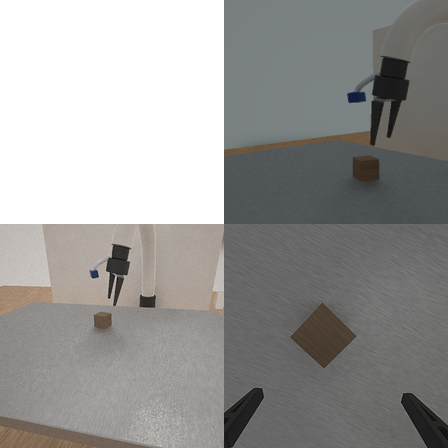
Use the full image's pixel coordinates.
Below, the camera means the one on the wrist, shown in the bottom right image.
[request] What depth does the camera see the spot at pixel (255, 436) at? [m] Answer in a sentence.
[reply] The spot at pixel (255, 436) sits 0.198 m from the camera.
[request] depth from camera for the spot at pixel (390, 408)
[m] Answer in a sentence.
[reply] The spot at pixel (390, 408) appears at a camera distance of 0.198 m.
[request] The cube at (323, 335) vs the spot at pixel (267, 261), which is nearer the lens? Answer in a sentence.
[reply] Out of the cube at (323, 335) and the spot at pixel (267, 261), closest to the camera is the cube at (323, 335).
